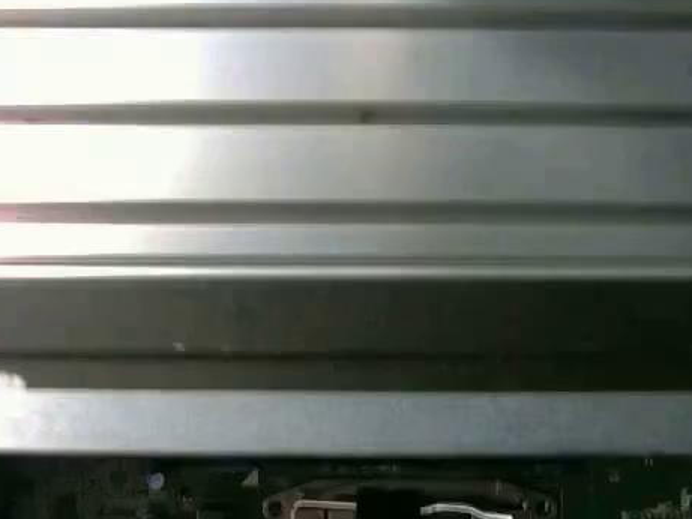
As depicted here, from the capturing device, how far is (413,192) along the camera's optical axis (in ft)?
0.80

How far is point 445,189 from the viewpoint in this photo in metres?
0.24

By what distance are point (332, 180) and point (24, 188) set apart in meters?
0.12

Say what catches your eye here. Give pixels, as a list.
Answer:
- grey case wall (353,324)

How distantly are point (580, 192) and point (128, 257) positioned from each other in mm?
184

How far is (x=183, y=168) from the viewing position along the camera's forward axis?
0.24m

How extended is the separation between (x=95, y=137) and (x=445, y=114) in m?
0.14

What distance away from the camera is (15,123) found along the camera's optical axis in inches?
9.73

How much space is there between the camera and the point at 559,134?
246mm

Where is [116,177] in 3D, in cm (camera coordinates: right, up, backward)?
(-9.3, 3.3, -24.3)

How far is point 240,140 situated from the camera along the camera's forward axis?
0.24m

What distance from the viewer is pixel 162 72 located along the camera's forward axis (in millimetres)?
249

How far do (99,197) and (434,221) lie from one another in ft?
0.44

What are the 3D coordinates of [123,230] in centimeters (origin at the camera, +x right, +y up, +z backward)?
(-8.9, 1.2, -24.0)

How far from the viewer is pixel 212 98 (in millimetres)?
247
